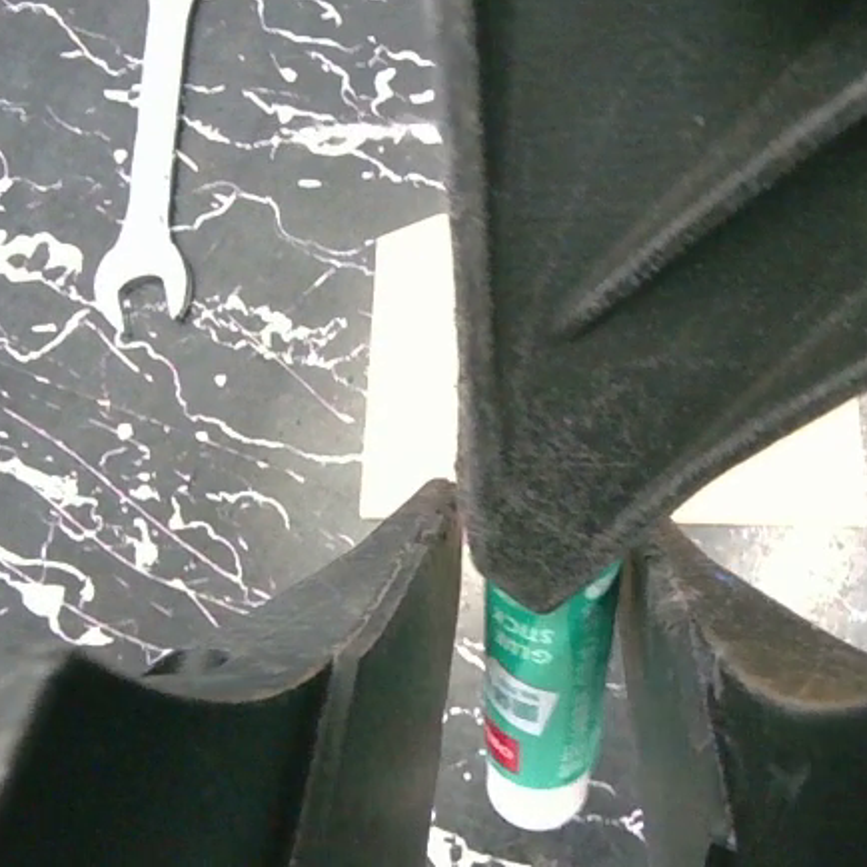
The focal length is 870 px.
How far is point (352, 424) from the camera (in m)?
0.389
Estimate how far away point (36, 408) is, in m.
0.393
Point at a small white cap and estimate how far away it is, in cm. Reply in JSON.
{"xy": [536, 808], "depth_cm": 14.2}
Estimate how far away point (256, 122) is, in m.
0.419
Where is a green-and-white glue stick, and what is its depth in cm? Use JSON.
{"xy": [548, 648], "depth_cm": 11.9}
